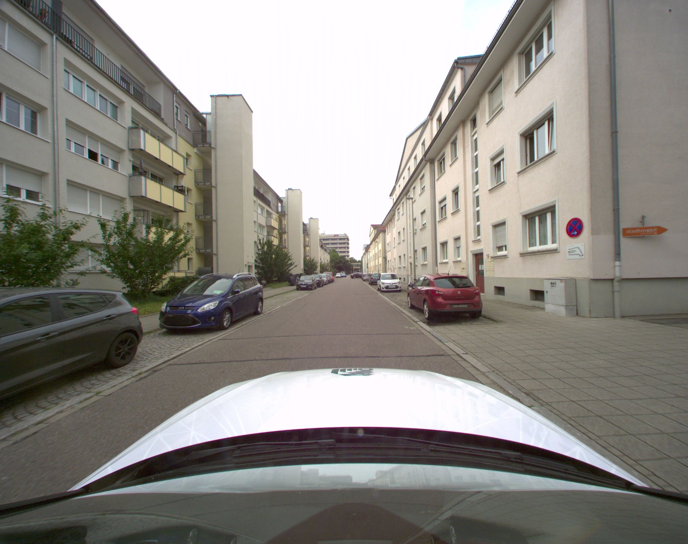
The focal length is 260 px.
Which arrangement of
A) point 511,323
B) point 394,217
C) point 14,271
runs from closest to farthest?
point 511,323
point 14,271
point 394,217

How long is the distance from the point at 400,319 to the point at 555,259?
210 inches

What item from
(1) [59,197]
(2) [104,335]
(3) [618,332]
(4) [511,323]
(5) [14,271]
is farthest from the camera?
(1) [59,197]

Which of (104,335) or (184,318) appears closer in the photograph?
(104,335)

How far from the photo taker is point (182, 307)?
6993 mm

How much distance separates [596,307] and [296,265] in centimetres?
3376

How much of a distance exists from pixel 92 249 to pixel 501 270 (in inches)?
709

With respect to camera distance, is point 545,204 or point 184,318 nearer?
point 184,318

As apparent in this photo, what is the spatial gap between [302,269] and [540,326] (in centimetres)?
4120

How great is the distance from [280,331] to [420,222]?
18983 millimetres

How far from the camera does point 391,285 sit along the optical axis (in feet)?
64.0

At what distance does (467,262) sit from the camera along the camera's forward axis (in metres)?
14.7

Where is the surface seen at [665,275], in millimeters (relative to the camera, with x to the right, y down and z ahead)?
(8608, 121, 6994)

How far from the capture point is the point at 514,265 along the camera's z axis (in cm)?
1037

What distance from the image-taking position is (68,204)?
11.9 m

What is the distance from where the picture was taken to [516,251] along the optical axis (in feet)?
33.4

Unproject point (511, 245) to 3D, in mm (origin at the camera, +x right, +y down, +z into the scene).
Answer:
(6655, -1023, 10530)

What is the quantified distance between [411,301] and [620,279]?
603 centimetres

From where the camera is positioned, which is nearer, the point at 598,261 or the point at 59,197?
the point at 598,261

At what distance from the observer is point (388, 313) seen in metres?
9.34

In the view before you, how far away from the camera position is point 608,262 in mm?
7020

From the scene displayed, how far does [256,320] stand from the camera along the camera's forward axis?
898 centimetres

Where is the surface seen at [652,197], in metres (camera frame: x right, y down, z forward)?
(8.29, -1.97, 7.03)
